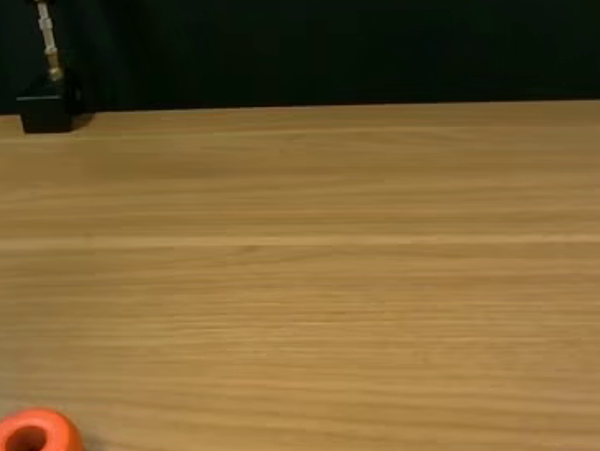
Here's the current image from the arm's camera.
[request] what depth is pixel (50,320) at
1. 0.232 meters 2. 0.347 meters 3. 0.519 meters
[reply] 2
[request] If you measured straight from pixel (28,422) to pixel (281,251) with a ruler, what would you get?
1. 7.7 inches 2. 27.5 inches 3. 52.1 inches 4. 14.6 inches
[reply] 1
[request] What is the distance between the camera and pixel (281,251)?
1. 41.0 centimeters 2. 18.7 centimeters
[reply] 1
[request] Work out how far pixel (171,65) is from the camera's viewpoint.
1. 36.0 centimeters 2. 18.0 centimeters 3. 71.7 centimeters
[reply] 3
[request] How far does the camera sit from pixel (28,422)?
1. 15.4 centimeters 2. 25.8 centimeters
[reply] 2
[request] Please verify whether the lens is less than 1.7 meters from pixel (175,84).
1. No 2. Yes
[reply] 2
